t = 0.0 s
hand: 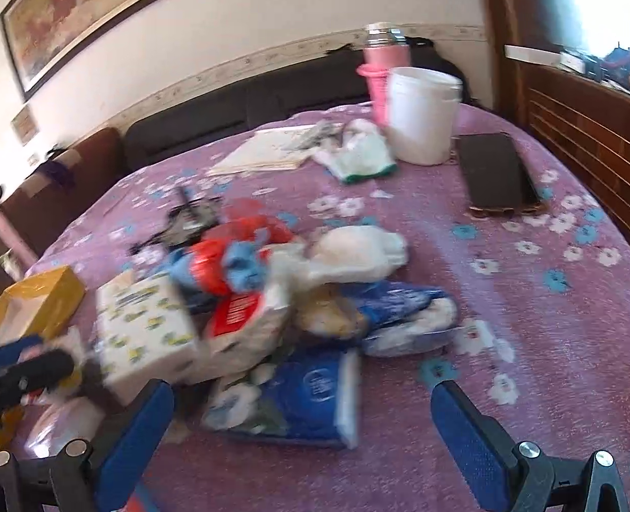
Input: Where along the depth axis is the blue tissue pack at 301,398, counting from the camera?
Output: About 137 mm
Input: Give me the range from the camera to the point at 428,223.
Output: About 253 mm
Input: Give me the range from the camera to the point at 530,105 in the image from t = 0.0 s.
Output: About 953 mm
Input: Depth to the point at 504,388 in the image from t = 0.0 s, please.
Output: About 126 mm
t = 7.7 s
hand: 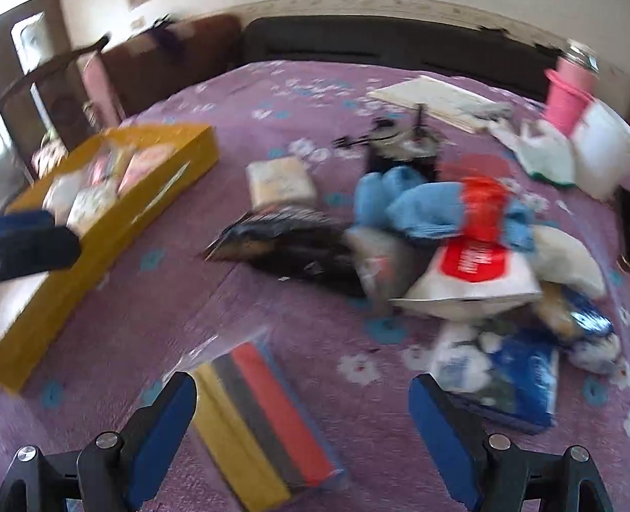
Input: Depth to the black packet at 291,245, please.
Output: About 175 mm
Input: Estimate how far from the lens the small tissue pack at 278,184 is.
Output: About 250 mm
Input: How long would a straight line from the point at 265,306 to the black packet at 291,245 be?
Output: About 44 mm
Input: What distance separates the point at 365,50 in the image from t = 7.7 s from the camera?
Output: About 1266 mm
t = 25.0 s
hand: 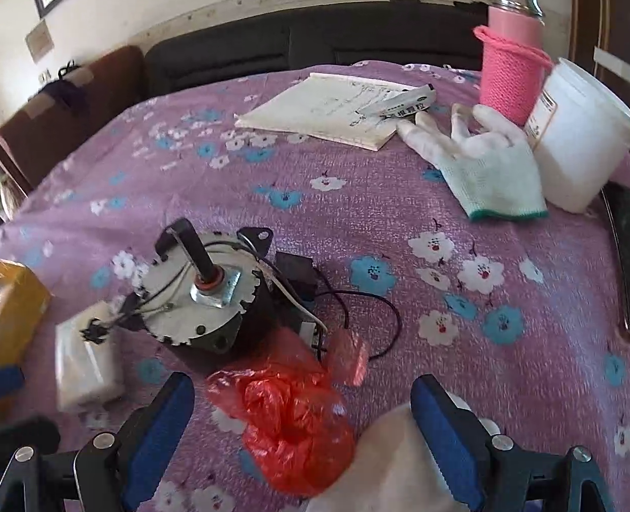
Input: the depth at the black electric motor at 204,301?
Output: About 116 mm
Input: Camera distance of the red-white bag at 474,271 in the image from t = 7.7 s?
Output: About 148 mm
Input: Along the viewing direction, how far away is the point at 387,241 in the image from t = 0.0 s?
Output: About 207 mm
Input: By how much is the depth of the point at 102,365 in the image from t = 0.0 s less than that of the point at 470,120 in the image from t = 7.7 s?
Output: 257 mm
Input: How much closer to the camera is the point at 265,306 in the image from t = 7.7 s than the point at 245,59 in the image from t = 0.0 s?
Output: 1266 mm
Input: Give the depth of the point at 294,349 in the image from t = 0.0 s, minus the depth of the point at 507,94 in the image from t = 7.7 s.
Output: -320 mm
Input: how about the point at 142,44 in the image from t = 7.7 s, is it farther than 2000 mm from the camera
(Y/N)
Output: N
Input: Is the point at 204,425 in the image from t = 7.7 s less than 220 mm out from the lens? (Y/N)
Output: Y
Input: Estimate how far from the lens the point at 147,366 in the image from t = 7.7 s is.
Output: About 162 mm
